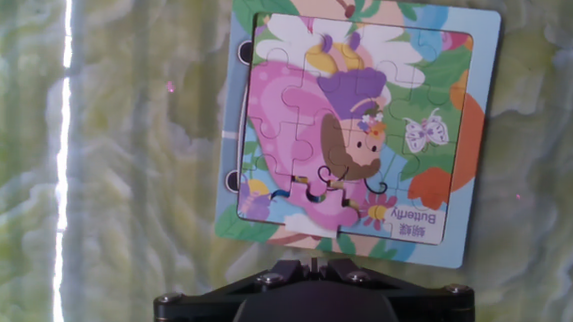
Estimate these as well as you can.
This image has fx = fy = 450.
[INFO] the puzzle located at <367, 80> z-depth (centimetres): 26
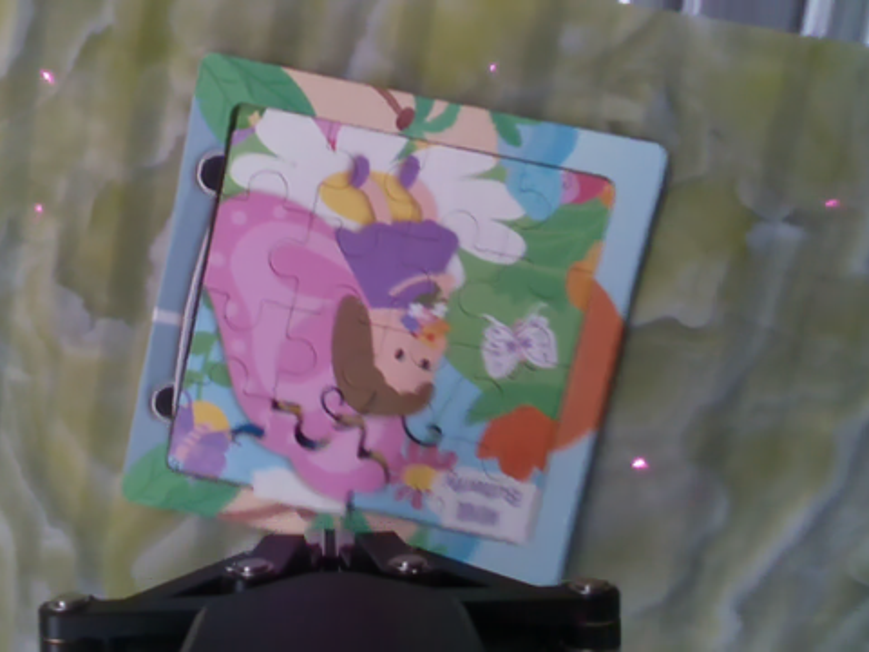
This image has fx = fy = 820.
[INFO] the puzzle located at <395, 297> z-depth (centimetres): 26
